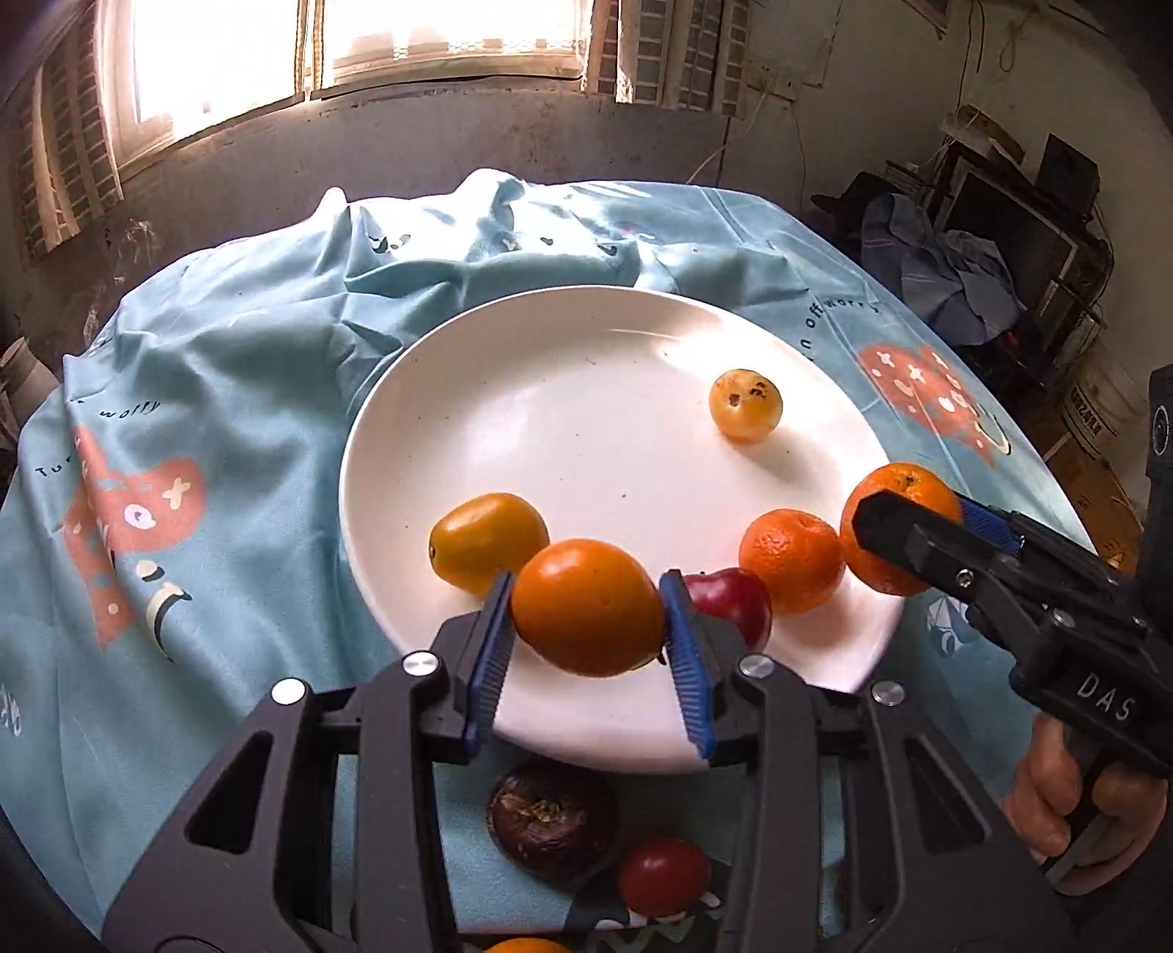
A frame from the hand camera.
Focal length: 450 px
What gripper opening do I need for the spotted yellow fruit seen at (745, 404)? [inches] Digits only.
1.5
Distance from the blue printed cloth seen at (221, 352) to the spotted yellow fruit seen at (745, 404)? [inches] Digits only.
11.7
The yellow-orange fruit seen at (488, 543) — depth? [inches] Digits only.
5.7
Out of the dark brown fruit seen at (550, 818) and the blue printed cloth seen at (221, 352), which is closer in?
dark brown fruit
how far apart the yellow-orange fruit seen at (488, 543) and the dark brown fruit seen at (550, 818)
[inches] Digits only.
3.6
